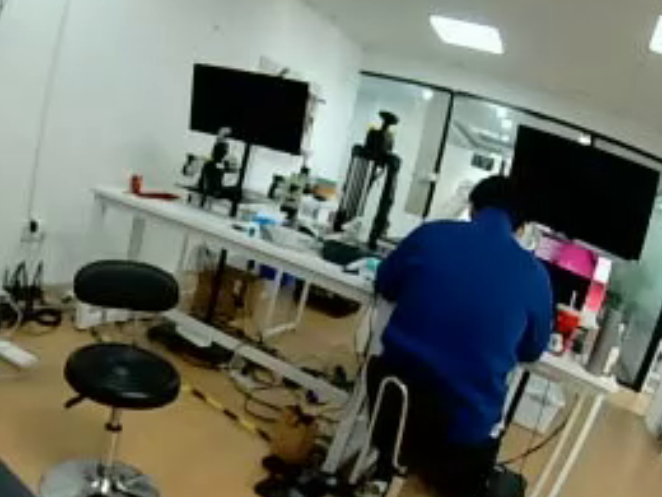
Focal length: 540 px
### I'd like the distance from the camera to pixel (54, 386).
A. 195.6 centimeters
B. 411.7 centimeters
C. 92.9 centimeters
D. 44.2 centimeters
A. 195.6 centimeters

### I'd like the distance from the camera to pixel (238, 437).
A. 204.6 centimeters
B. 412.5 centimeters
A. 204.6 centimeters

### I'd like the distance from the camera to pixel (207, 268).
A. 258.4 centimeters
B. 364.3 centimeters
B. 364.3 centimeters

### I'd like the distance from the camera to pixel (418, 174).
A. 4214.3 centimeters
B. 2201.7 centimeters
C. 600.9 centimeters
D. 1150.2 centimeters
C. 600.9 centimeters

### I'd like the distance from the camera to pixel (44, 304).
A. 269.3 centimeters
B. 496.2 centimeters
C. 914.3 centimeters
A. 269.3 centimeters

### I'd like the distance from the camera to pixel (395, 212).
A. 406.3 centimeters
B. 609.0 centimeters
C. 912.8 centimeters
B. 609.0 centimeters

